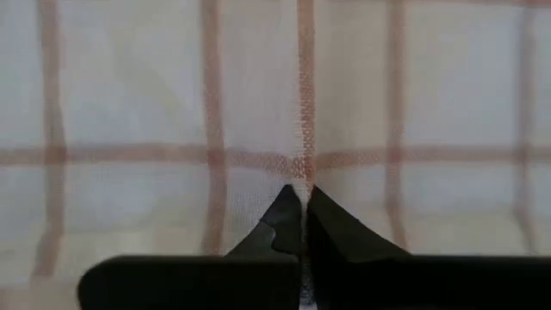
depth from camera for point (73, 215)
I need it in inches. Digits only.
4.5
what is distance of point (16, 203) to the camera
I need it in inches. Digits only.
4.4
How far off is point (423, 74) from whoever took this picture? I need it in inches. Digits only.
4.8
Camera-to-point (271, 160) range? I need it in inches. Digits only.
4.6
